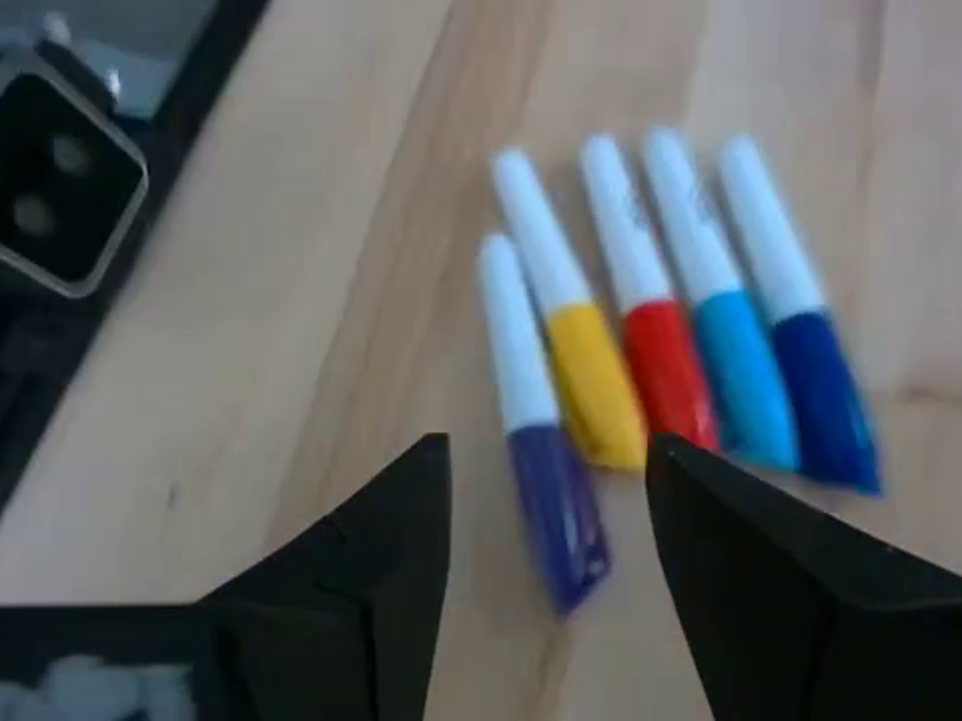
[request] A mislabeled point sits on the purple-capped marker at (558, 501) although it was supposed to mark the blue-capped marker at (834, 437). Is the mistake an offset to the right or left?
a) right
b) left
[reply] b)
[request] Suppose the blue-capped marker at (834, 437) gets bumped leftward in the photo. Does that move it toward the centre?
a) no
b) yes
[reply] b)
